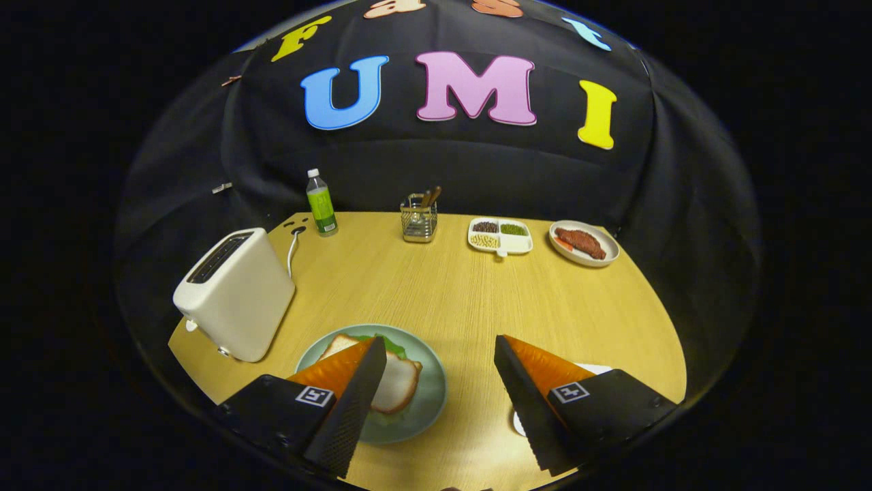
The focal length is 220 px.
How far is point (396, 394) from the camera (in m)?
0.203
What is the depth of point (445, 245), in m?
0.522
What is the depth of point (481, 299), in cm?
37.3
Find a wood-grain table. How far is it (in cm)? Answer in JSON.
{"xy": [443, 292], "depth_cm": 38.7}
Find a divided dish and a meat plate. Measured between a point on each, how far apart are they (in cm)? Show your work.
Divided dish: at (499, 236), depth ≈ 52.0 cm
Meat plate: at (583, 243), depth ≈ 47.5 cm
Offset across the image ≈ 21.3 cm
Depth offset = 52.0 − 47.5 = 4.5 cm
Straight-line distance = √(offset across the image² + depth offset²) = √(21.3² + 4.5²) = 21.8 cm
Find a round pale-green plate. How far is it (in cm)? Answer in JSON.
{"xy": [422, 402], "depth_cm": 20.4}
